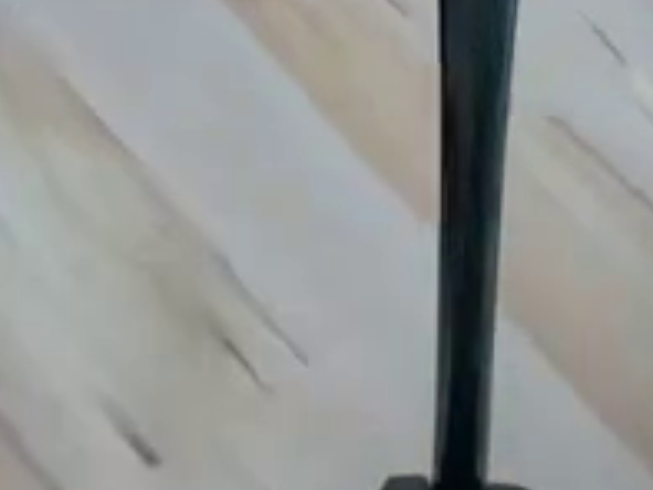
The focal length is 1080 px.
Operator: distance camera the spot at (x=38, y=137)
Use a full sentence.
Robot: The spot at (x=38, y=137) lies at roughly 8.8 inches from the camera.
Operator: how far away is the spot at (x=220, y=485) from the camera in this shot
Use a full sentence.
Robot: The depth of the spot at (x=220, y=485) is 7.6 inches.
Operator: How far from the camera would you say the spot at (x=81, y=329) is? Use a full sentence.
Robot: The camera sees the spot at (x=81, y=329) at a depth of 8.0 inches.
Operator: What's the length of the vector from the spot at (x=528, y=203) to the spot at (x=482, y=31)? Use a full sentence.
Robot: The estimated distance from the spot at (x=482, y=31) to the spot at (x=528, y=203) is 5.6 inches.
